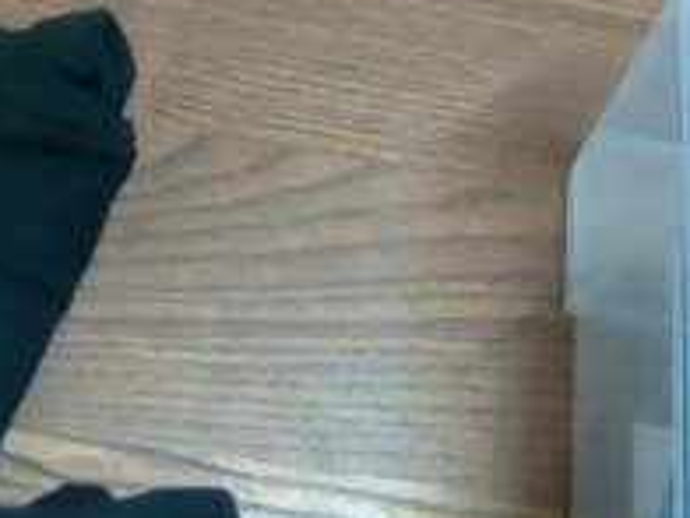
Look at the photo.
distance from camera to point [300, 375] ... 392 millimetres
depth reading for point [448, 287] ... 418 millimetres
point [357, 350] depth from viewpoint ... 400 millimetres
